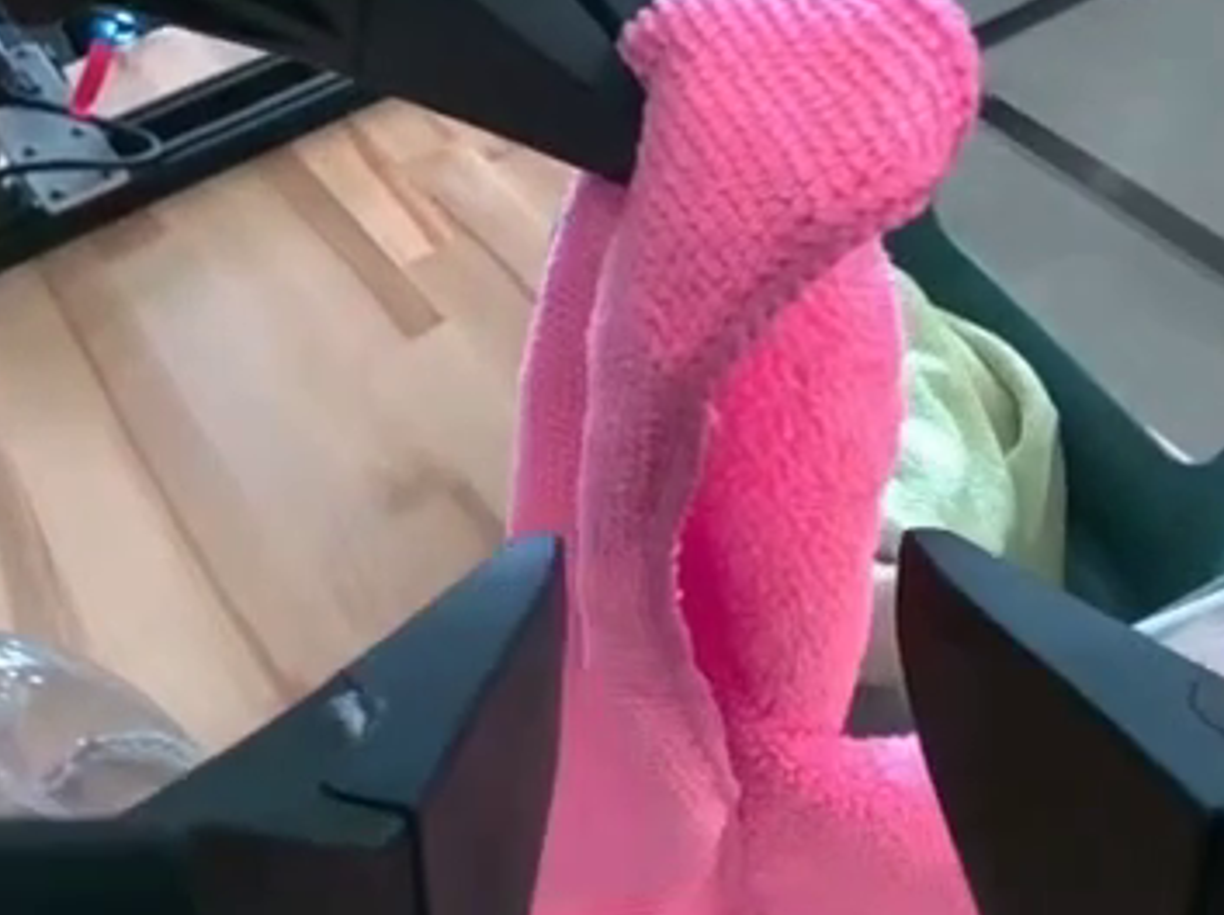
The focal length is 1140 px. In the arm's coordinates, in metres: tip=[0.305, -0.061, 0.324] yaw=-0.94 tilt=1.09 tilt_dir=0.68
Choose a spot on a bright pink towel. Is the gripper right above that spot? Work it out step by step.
Bright pink towel: pixel (747, 826)
Spot straight below the gripper: (769, 722)
Error right in the picture: about -0.003 m
Error up in the picture: about -0.008 m
Picture right, in the arm's axes = (cos(yaw), sin(yaw)) = (cos(-0.94), sin(-0.94)) = (0.590, -0.808)
Picture up, in the arm's axes = (-sin(yaw), cos(yaw)) = (0.808, 0.590)
Move = error right * picture right + error up * picture up = -0.003 * (0.590, -0.808) + (-0.008) * (0.808, 0.590) = (-0.008, -0.002) m
Target = tip + move = (0.305, -0.061) + (-0.008, -0.002) = (0.297, -0.063) m
Distance to move = sqrt((-0.008)^2 + (-0.002)^2) = 0.008 m
Lined up (within 0.02 m)? 0.008 < 0.02, so yes
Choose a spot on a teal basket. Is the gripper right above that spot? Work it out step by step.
Teal basket: pixel (1180, 521)
Spot straight below the gripper: (769, 722)
Error right in the picture: about 0.164 m
Error up in the picture: about 0.189 m
Picture right, in the arm's axes = (cos(yaw), sin(yaw)) = (cos(-0.94), sin(-0.94)) = (0.590, -0.808)
Picture up, in the arm's axes = (-sin(yaw), cos(yaw)) = (0.808, 0.590)
Move = error right * picture right + error up * picture up = 0.164 * (0.590, -0.808) + 0.189 * (0.808, 0.590) = (0.249, -0.021) m
Target = tip + move = (0.305, -0.061) + (0.249, -0.021) = (0.554, -0.082) m
Distance to move = sqrt(0.249^2 + (-0.021)^2) = 0.250 m
Lined up (within 0.02 m)? 0.250 >= 0.02, so no
